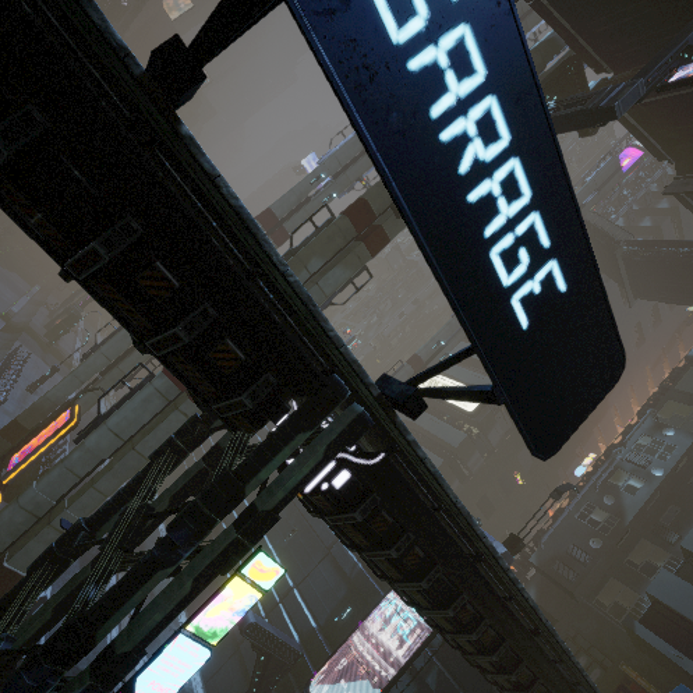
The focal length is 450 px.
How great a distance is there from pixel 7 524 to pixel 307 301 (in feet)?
48.9

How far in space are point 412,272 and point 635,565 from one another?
4777 cm

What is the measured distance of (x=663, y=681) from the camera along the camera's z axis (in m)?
21.9

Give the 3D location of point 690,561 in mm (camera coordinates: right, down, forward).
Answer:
(17100, 10741, 22700)

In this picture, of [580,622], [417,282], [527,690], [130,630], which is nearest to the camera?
[130,630]

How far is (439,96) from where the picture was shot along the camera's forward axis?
13.5 feet

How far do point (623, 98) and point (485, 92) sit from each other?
535 inches

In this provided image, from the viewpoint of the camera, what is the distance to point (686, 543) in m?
23.0

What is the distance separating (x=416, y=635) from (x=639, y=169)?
52703 millimetres

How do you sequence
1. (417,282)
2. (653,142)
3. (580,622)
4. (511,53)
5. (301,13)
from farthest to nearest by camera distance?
1. (417,282)
2. (580,622)
3. (653,142)
4. (511,53)
5. (301,13)

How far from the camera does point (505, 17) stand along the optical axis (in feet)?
14.0

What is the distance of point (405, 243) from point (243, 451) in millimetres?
70311

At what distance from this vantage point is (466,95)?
4257mm

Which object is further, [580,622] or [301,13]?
[580,622]

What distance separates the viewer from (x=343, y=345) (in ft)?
19.3

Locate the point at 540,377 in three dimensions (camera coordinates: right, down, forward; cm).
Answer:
(242, 40, 571)

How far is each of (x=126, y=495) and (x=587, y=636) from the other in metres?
27.1

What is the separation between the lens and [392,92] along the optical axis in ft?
12.7

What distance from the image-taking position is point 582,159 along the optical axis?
259 feet

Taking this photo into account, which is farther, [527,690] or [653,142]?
[653,142]

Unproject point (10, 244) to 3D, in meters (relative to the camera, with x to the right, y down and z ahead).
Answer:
(-57.52, -17.29, 74.33)

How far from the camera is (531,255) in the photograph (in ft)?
16.9

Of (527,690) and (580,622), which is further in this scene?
(580,622)
